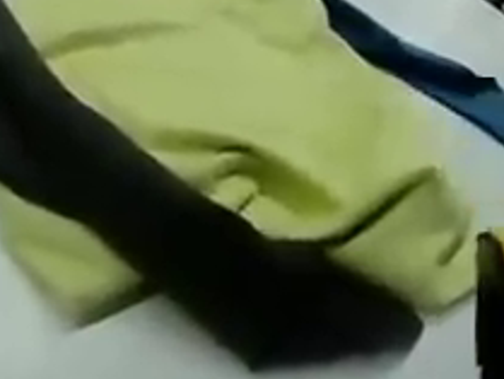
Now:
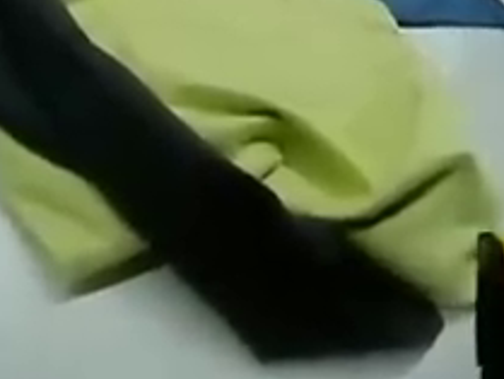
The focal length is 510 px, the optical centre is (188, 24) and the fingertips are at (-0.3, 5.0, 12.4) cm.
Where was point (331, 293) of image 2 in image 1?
[313, 305]
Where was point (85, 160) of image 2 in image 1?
[78, 206]
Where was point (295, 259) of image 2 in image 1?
[275, 277]
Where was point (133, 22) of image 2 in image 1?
[110, 73]
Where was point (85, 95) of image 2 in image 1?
[71, 147]
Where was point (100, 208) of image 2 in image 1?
[96, 248]
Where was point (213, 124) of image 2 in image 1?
[189, 163]
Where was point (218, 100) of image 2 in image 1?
[192, 140]
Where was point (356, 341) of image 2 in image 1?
[340, 347]
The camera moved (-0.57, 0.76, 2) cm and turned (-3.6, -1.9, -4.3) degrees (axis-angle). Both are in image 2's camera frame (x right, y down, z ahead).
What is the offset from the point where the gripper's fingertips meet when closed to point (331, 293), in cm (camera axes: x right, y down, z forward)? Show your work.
Match in image 1: (313, 305)
Lens distortion: too large to triangulate
Estimated depth ≈ 17.0 cm
Right of the camera ≈ 5.5 cm
Down from the camera ≈ 10.3 cm
Offset = (right, down, depth) − fingertips = (5.5, 10.3, 17.0) − (-0.3, 5.0, 12.4) = (5.8, 5.3, 4.6) cm
Between the fingers? no
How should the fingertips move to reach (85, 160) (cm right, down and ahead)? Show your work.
Match in image 1: (78, 206)
Lens distortion: too large to triangulate
Estimated depth ≈ 17.5 cm
Right of the camera ≈ -3.7 cm
Down from the camera ≈ 4.9 cm
Offset = (right, down, depth) − fingertips = (-3.7, 4.9, 17.5) − (-0.3, 5.0, 12.4) = (-3.4, -0.1, 5.1) cm
Between the fingers? no
